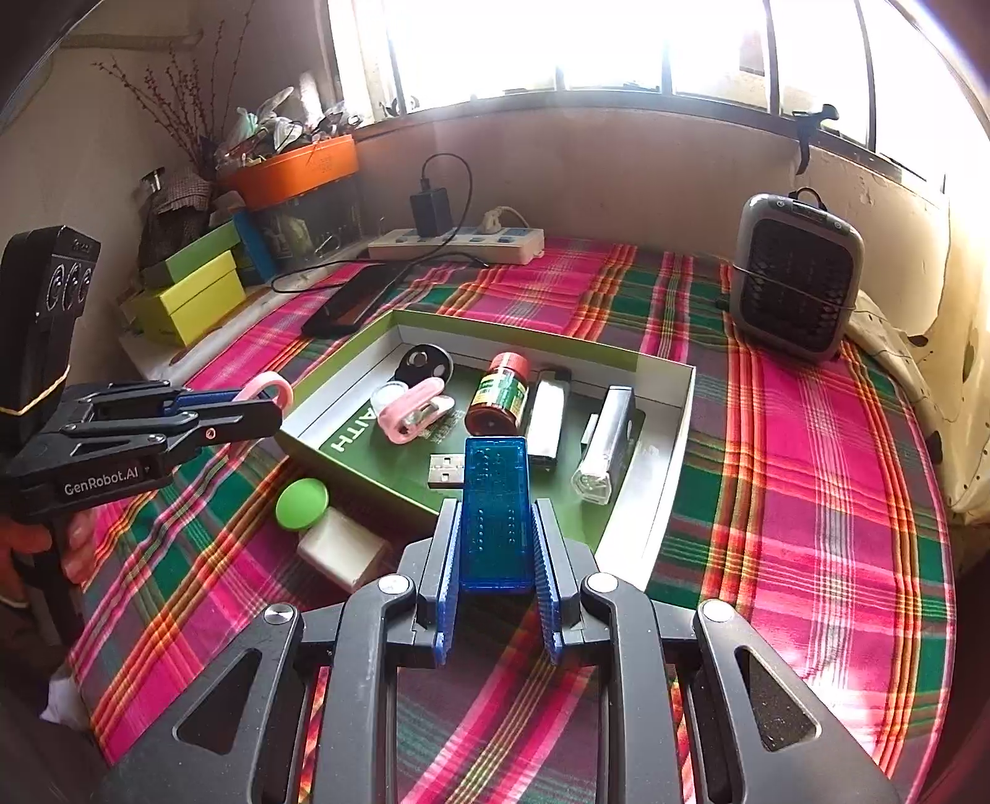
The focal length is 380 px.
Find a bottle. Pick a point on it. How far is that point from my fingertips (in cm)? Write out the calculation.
Where the fingertips would meet: pixel (495, 520), depth ≈ 12.9 cm
Bottle: pixel (496, 409), depth ≈ 20.9 cm
Ahead = object depth − fingertip depth = 20.9 − 12.9 = 8.0 cm
Right of the fingertips ≈ 0.1 cm
Down from the fingertips ≈ -4.0 cm
Total distance = √(ahead² + right² + down²) = √(8.0² + 0.1² + (-4.0)²) = 8.9 cm
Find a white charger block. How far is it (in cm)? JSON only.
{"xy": [338, 548], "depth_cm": 16.6}
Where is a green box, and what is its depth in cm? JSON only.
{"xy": [218, 241], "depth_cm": 44.7}
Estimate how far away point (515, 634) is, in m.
0.149
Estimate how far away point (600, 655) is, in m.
0.064
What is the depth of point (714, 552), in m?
0.160
